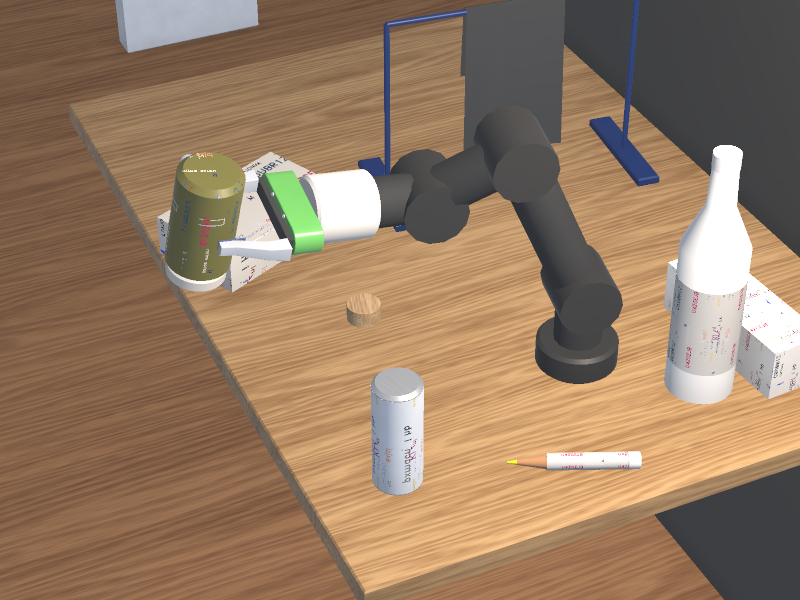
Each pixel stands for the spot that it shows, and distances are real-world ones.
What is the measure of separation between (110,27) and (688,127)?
198.2 centimetres

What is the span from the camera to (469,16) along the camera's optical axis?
7.045 ft

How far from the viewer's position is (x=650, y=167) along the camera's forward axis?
230.7cm

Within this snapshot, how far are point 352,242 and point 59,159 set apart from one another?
1496mm

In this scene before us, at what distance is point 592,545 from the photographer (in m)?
2.668

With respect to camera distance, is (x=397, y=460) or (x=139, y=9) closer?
(x=397, y=460)

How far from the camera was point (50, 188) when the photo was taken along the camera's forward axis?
3.453 m

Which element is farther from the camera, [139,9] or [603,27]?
[139,9]

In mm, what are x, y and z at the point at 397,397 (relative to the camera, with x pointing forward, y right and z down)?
(1748, -2, 96)

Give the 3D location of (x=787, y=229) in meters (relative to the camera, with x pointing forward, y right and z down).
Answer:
(2.174, 0.475, -0.087)

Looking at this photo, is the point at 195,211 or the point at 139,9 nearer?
the point at 195,211

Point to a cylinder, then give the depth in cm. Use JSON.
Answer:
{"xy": [363, 310], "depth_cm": 204.7}

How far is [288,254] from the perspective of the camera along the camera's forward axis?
1.771 metres

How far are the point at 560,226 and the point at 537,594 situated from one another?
891 millimetres

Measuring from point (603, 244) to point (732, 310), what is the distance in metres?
0.340

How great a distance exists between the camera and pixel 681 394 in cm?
194.6

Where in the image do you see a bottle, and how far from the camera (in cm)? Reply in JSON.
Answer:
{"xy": [710, 290], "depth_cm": 185.2}

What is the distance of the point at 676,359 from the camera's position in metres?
1.928

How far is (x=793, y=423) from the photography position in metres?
1.918
